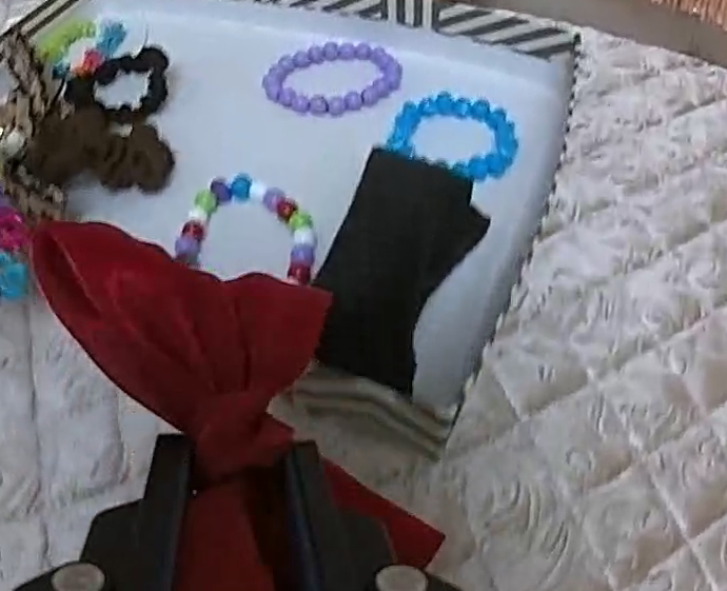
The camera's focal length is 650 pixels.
<question>How far is the surface at (x=269, y=284) from me, looking through this camera?
[A] 5.5 inches
[B] 9.1 inches</question>
<answer>[A]</answer>
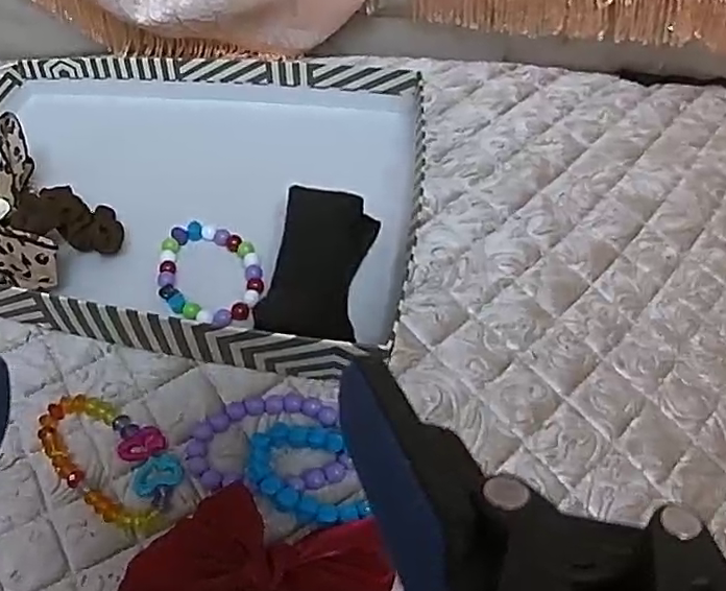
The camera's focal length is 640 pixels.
<question>How far is the surface at (x=558, y=78) from me, looking through this camera?
[A] 13.7 inches
[B] 9.8 inches
[C] 19.2 inches
[D] 7.0 inches</question>
<answer>[C]</answer>
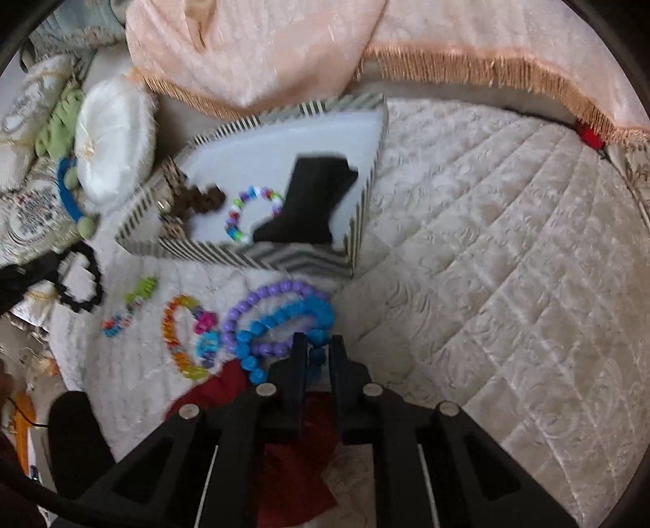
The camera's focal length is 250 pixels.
<question>How far is the surface at (x=419, y=257) from me, looking through this camera?
[A] 6.0 inches
[B] 23.0 inches
[C] 14.7 inches
[D] 9.4 inches</question>
<answer>[A]</answer>
